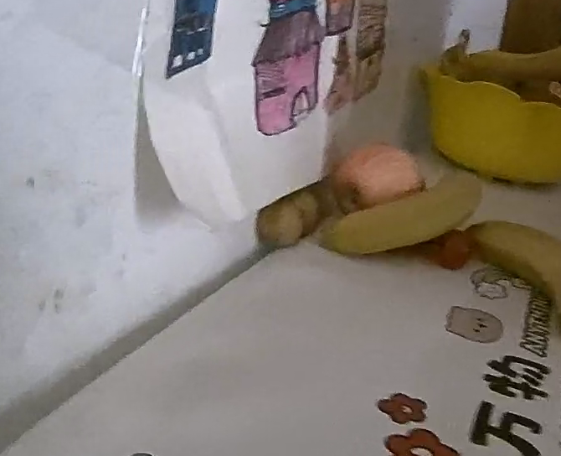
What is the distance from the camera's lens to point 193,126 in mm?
297

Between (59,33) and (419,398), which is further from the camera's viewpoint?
(419,398)

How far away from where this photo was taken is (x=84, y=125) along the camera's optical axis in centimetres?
23.9

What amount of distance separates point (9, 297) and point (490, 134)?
500 mm

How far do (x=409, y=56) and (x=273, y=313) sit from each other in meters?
0.386

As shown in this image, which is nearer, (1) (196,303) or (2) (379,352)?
(2) (379,352)

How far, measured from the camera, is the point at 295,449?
0.233m

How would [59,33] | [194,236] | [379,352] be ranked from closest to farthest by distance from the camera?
[59,33] < [379,352] < [194,236]

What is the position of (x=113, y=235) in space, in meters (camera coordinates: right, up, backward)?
(-0.074, -0.002, -0.272)

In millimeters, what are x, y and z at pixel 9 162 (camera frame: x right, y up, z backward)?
(-96, 25, -208)

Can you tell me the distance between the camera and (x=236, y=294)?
1.139ft

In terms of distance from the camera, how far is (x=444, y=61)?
0.711 meters

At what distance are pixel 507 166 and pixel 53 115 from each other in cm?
49.7

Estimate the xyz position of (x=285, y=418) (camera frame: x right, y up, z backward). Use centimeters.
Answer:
(0.1, -7.8, -25.0)

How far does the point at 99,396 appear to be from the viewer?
248 millimetres

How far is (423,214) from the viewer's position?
403mm

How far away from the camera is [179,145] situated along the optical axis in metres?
0.284

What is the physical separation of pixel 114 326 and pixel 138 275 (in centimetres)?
2.7

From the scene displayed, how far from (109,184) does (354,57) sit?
0.255m

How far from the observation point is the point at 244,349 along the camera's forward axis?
0.969 feet

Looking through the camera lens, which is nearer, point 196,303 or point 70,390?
point 70,390

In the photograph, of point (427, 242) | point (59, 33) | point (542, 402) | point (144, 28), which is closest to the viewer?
point (59, 33)

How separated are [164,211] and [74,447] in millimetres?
126
